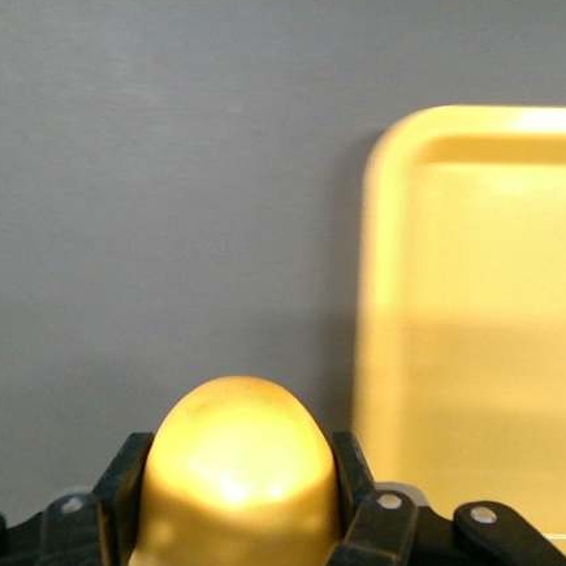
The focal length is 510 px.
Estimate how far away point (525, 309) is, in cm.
27.6
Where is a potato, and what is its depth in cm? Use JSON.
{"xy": [233, 491], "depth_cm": 12.3}
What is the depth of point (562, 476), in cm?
28.7
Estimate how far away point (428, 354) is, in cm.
28.1
